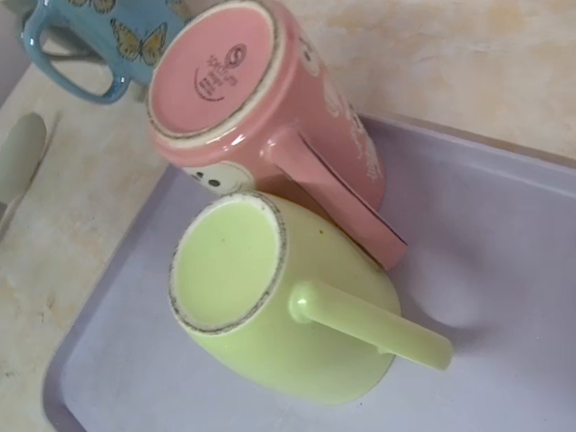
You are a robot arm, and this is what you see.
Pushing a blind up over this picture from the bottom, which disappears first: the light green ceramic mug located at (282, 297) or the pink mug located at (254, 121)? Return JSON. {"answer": "the light green ceramic mug"}
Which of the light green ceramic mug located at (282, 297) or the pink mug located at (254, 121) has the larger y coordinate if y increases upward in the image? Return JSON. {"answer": "the pink mug"}
